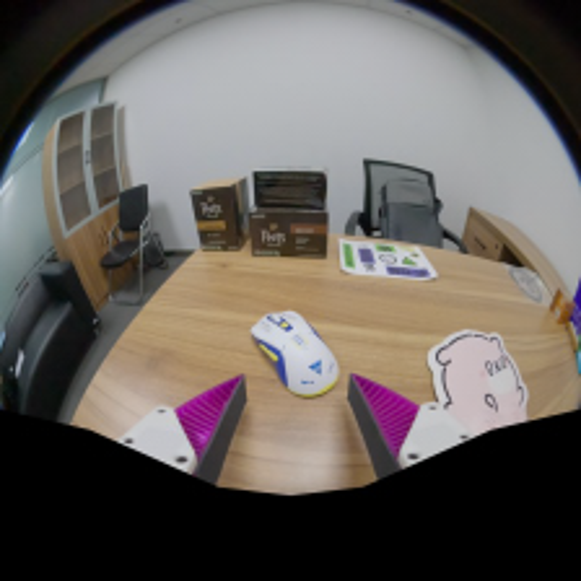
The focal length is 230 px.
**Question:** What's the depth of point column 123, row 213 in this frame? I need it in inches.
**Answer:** 59.0 in

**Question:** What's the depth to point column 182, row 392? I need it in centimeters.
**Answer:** 22.0 cm

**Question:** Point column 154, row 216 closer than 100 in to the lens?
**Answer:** Yes

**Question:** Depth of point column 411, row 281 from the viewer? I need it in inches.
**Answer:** 14.9 in

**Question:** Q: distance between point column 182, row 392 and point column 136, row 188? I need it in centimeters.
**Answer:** 194.4 cm

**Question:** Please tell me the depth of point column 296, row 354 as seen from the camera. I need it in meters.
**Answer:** 0.228 m

